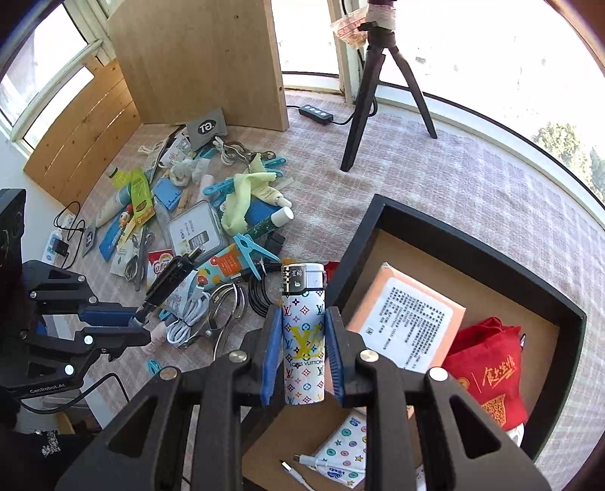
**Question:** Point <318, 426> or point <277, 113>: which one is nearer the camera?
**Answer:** point <318, 426>

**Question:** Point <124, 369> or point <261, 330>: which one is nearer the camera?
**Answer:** point <261, 330>

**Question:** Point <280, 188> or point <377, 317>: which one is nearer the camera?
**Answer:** point <377, 317>

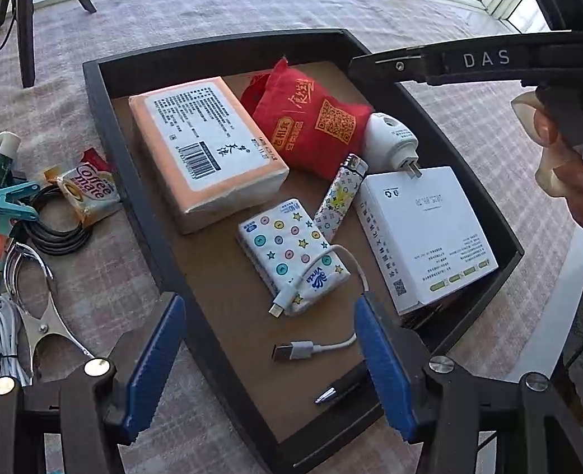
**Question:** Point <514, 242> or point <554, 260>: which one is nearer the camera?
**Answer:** point <514, 242>

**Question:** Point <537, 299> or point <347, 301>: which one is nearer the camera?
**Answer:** point <347, 301>

